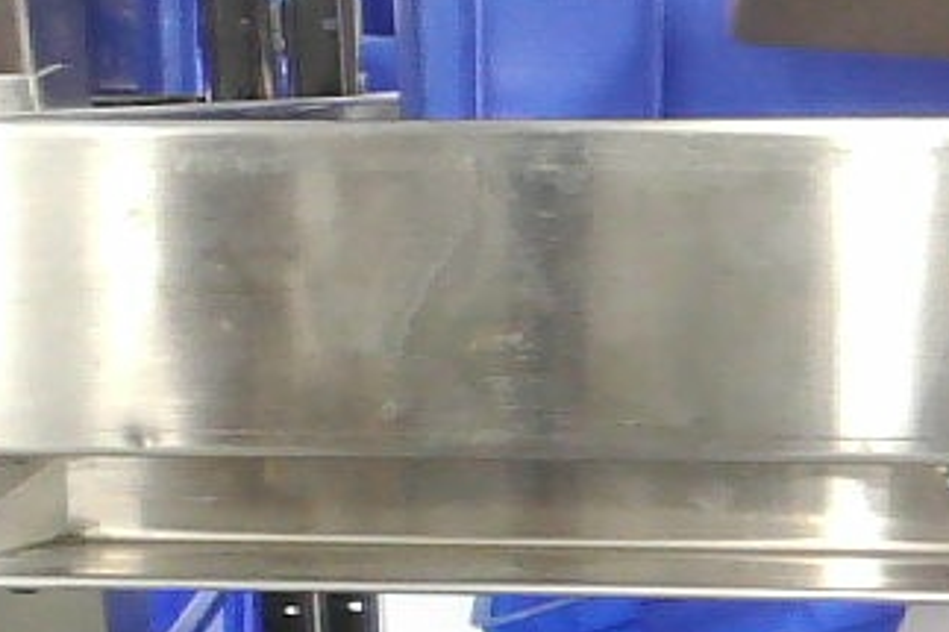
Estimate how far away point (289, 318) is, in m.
0.299
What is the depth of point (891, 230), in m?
0.286
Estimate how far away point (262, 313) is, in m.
0.298
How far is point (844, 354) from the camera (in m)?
0.293
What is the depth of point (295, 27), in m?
1.064
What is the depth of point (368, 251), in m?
0.295
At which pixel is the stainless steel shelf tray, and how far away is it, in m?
(926, 360), 0.293 m
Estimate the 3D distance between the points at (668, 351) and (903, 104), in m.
0.286
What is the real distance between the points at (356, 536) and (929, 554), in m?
0.133
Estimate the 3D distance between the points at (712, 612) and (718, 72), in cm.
44.7
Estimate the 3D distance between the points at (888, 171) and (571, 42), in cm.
28.3
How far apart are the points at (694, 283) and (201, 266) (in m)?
0.101
